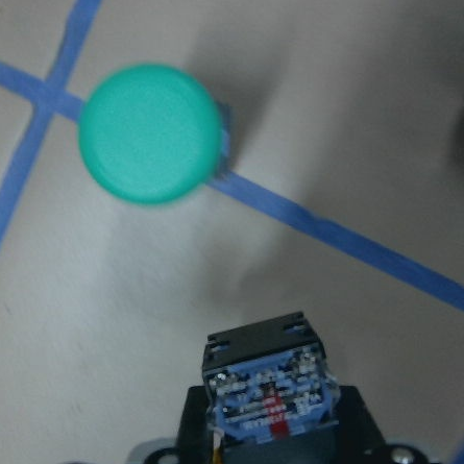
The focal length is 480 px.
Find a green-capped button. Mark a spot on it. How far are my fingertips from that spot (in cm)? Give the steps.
Where the fingertips would meet: pixel (270, 415), depth ≈ 16.0 cm
Green-capped button: pixel (150, 120), depth ≈ 12.6 cm
Ahead = object depth - fingertip depth = 12.6 - 16.0 = -3.4 cm
Right of the fingertips ≈ -3.4 cm
Down from the fingertips ≈ -8.9 cm
Straight-line distance = sqrt(ahead^2 + right^2 + down^2) = sqrt((-3.4)^2 + (-3.4)^2 + (-8.9)^2) = 10.1 cm
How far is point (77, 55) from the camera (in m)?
0.198
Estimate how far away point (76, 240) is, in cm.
21.3
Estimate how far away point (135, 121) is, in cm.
12.6
